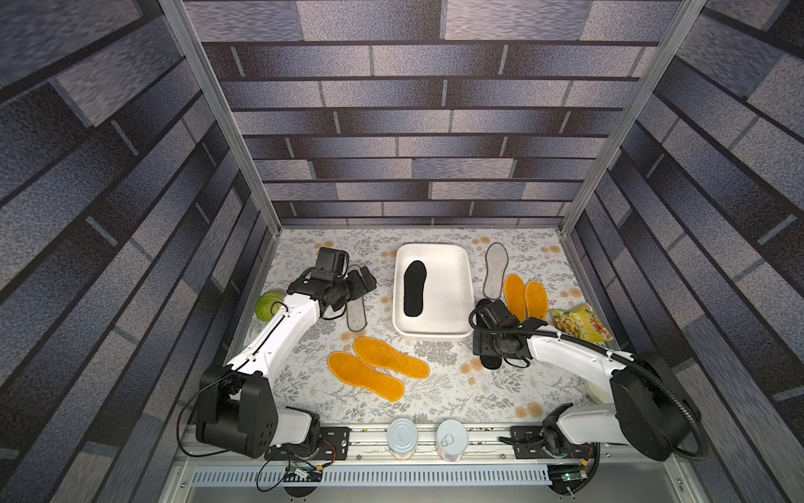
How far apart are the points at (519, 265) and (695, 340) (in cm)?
51.2
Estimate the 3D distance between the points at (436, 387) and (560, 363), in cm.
38.2
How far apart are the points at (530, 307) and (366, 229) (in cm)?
67.8
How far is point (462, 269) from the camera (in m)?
1.075
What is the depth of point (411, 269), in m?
1.096
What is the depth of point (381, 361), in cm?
88.4
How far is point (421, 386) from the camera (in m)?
0.848
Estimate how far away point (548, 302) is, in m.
1.017
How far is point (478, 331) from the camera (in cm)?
84.1
